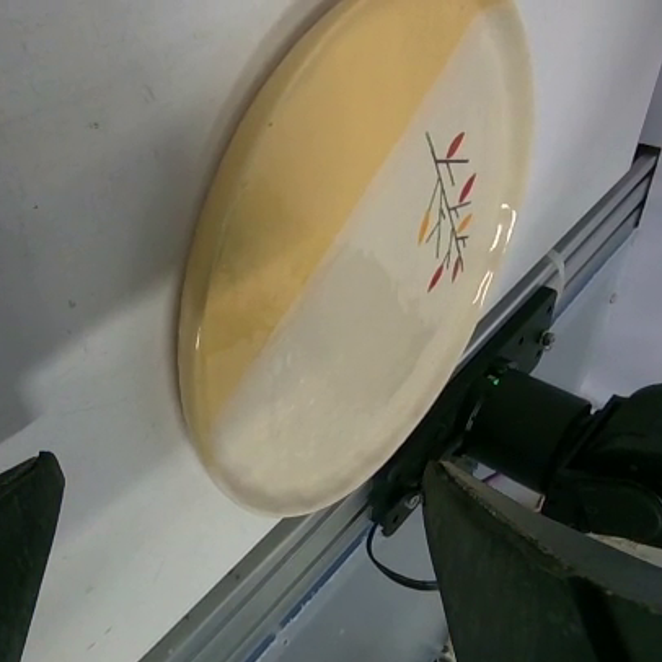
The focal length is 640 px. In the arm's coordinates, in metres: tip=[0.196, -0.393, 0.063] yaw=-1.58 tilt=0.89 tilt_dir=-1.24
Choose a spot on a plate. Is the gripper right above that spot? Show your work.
Plate: at (359, 216)
Going straight down, the gripper lands at: (105, 388)
Offset right in the picture ≈ 0.105 m
Offset up in the picture ≈ 0.023 m
Picture right, in the arm's axes = (cos(yaw), sin(yaw)) = (cos(-1.58), sin(-1.58)) = (-0.009, -1.000)
Picture up, in the arm's axes = (-sin(yaw), cos(yaw)) = (1.000, -0.009)
Move = offset right × picture right + offset up × picture up = 0.105 × (-0.009, -1.000) + 0.023 × (1.000, -0.009) = (0.022, -0.105) m
New position = tip + move = (0.196, -0.393) + (0.022, -0.105) = (0.218, -0.498) m
Distance to move = √(0.022² + (-0.105)²) = 0.107 m
Lined up (within 0.02 m)? 0.107 ≥ 0.02, so no
